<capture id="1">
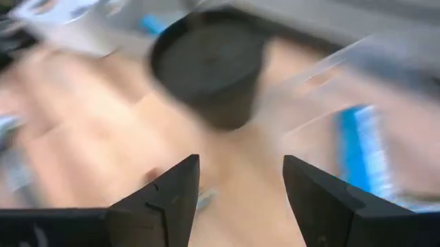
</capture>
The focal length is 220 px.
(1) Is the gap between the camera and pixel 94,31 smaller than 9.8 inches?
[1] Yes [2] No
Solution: 2
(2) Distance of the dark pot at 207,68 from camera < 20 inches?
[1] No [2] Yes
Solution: 2
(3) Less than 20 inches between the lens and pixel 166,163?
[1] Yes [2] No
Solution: 1
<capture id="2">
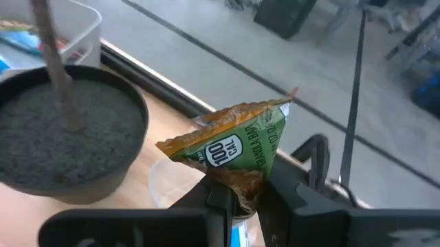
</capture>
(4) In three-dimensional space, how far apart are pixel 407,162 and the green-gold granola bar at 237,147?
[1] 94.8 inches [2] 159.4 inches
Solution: 1
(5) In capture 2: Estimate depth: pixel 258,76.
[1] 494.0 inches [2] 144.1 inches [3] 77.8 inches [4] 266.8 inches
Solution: 3
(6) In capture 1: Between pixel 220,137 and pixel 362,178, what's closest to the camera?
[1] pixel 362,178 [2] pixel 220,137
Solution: 1
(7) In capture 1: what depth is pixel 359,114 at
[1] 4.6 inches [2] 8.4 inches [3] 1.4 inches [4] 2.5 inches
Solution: 2
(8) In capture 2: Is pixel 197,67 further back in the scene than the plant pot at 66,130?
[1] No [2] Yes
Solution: 2
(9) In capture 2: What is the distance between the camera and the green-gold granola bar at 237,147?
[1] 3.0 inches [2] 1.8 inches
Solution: 1
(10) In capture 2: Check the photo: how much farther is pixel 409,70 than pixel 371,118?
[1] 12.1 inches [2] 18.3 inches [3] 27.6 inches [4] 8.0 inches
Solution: 3
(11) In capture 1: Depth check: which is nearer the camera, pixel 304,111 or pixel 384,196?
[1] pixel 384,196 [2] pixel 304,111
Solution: 1
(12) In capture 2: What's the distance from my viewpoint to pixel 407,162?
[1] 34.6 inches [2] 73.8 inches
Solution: 2
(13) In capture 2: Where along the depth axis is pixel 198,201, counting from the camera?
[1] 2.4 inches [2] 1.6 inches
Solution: 1
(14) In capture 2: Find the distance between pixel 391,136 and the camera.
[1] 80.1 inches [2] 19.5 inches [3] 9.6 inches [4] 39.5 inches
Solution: 1
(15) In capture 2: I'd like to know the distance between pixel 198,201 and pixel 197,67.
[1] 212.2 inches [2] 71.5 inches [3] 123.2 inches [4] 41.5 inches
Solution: 2
